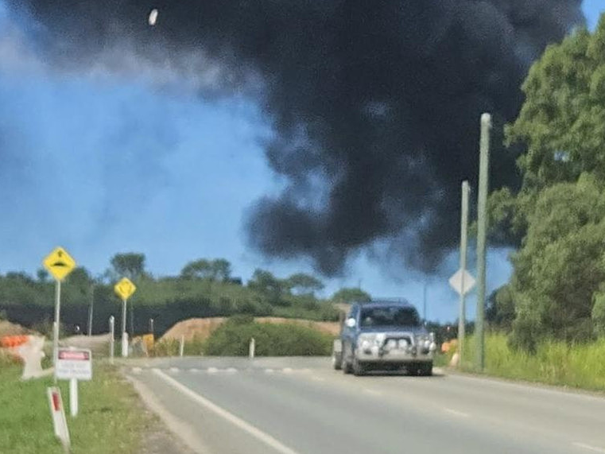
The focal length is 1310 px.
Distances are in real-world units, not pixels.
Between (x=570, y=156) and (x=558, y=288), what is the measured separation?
20.0ft

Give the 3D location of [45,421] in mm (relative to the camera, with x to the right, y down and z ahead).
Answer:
(-4050, 3061, 20775)

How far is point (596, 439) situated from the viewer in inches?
666

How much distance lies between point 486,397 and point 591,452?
10.2 m

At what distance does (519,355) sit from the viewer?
1556 inches

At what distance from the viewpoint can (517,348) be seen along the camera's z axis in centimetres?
4138

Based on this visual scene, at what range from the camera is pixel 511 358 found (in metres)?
39.6

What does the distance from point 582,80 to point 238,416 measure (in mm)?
29631

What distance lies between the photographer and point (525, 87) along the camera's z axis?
161ft

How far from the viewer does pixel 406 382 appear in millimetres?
31215

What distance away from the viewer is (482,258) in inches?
1577

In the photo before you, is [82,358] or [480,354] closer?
[82,358]

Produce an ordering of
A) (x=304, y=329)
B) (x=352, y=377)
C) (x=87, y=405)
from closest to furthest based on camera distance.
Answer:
(x=87, y=405) → (x=352, y=377) → (x=304, y=329)

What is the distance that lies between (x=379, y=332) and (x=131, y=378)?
21.2ft

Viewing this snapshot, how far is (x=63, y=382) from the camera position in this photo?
2962cm

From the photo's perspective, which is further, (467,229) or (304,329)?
(304,329)

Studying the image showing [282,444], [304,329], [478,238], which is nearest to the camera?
[282,444]

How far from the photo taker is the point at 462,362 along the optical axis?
136 feet

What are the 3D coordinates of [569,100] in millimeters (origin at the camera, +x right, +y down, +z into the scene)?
(9669, -4576, 47219)

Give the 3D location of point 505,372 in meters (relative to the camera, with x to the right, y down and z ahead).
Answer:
(5.72, 4.11, 36.84)

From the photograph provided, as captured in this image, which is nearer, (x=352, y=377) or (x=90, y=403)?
(x=90, y=403)

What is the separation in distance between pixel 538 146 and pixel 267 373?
16.9m

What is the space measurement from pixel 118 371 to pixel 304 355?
1451 inches
